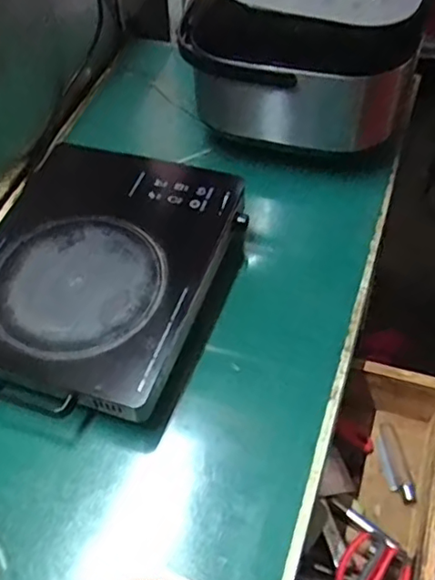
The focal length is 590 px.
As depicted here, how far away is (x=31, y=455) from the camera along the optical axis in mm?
689

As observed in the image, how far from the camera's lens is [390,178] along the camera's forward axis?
1.038m

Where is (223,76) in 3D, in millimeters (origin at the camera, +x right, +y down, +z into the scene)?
(8, -327, 935)

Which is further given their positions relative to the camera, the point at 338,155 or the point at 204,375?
the point at 338,155

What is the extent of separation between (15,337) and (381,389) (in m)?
0.514

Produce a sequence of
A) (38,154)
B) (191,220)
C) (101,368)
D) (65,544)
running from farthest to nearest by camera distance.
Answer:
(38,154), (191,220), (101,368), (65,544)

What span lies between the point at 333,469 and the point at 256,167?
528 mm

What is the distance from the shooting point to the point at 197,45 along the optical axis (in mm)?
933

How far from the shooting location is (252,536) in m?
0.627

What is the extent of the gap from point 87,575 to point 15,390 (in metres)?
0.236

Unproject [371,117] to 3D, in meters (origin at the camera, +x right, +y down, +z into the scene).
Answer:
(0.236, -0.265, 0.950)

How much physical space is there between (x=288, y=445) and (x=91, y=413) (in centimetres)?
24.7

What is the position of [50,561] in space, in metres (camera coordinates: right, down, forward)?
(-0.180, 0.293, 0.611)

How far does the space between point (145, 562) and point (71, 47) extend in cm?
92.8

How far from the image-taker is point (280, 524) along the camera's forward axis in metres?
0.641

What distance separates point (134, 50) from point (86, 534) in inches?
40.09

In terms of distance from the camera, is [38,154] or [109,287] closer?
[109,287]

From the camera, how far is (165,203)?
34.62 inches

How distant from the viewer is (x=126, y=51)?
128.2 cm

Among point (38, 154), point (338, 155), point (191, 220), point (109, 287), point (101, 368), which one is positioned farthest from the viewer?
point (38, 154)

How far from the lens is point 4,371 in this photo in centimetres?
70.7

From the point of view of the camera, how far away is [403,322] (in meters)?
1.861
